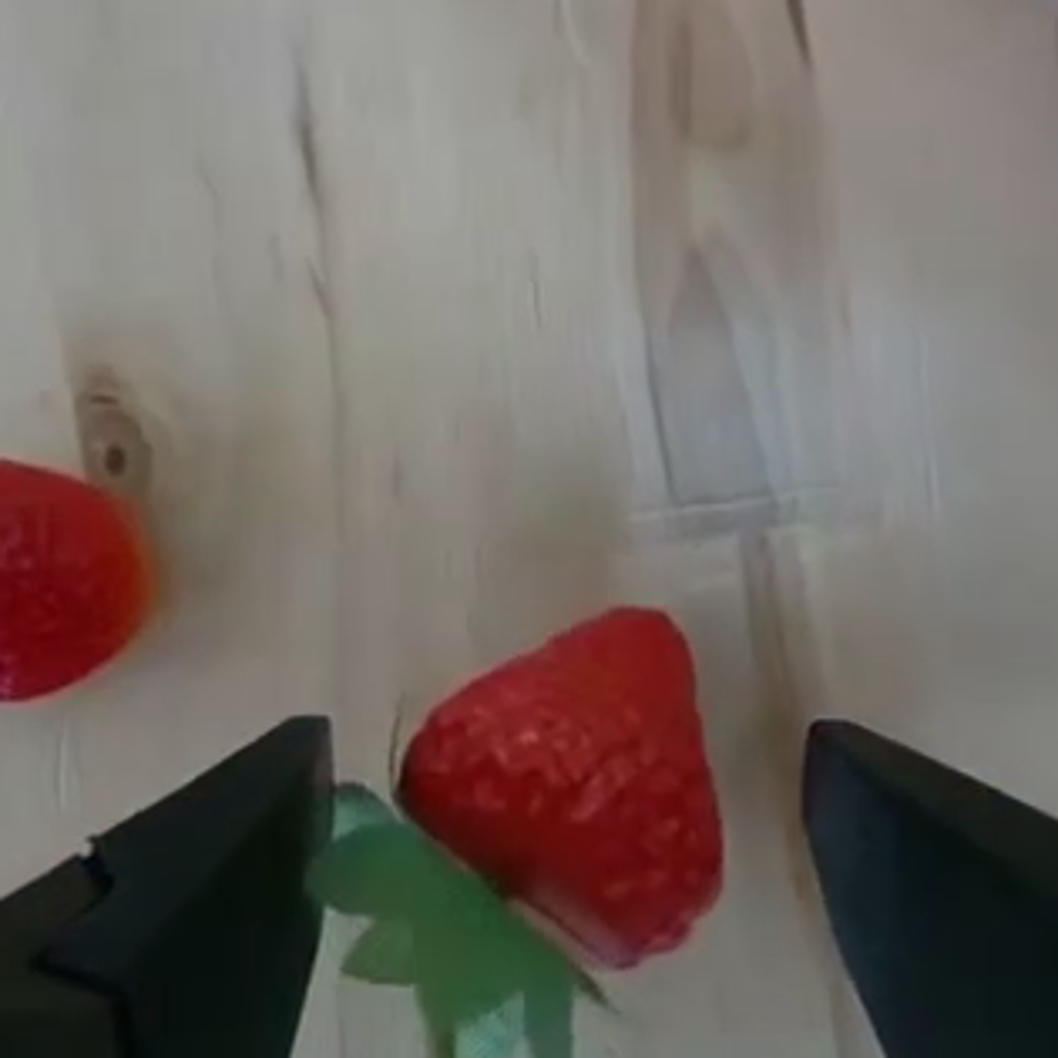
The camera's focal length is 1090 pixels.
The breadth of the large red fruit at pixel x=555, y=787 is about 2.8 cm.
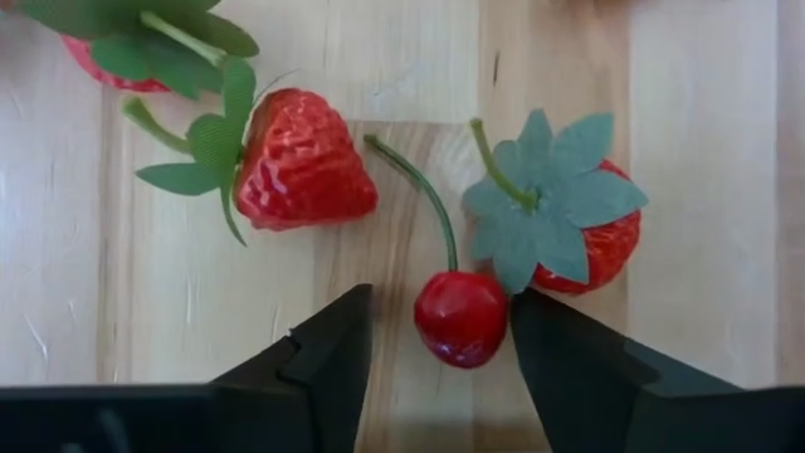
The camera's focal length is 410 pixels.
The breadth of the strawberry at pixel x=303, y=184 is about 2.5 cm.
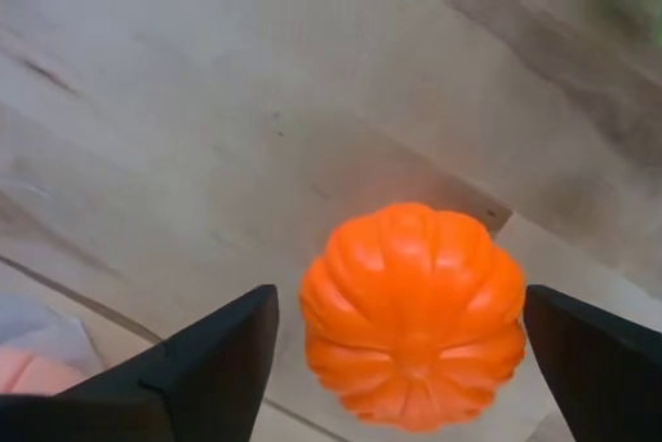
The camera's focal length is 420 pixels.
The breadth of the orange toy pumpkin at pixel x=414, y=286 is about 4.4 cm.
